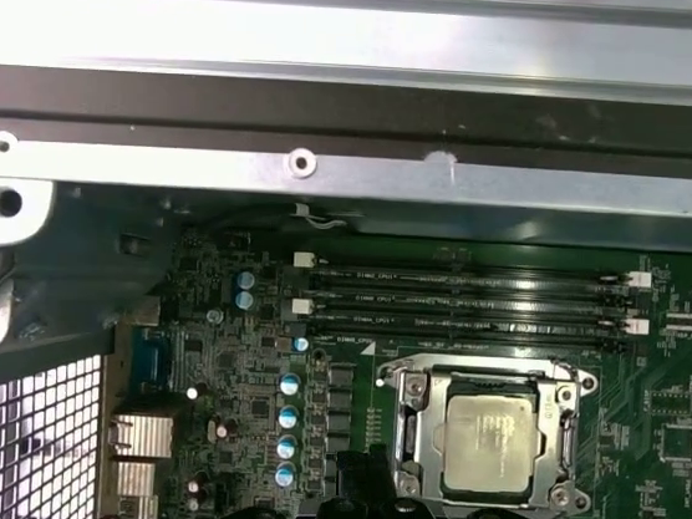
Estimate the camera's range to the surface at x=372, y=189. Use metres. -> 0.082
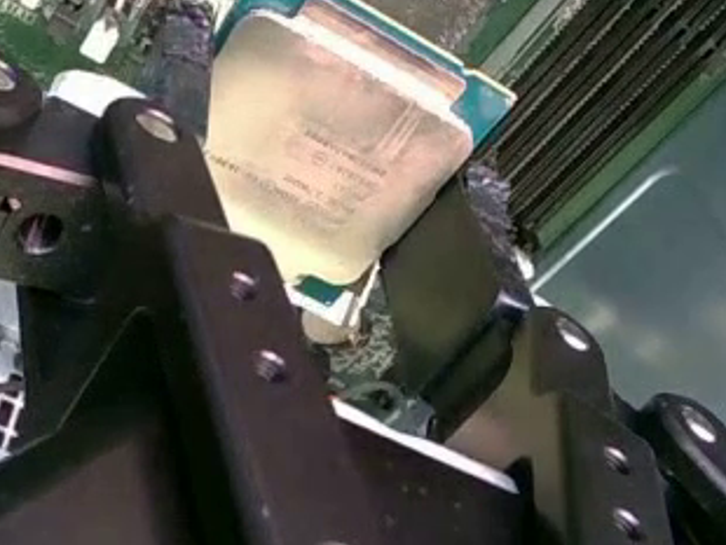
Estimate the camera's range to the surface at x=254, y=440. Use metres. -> 0.070
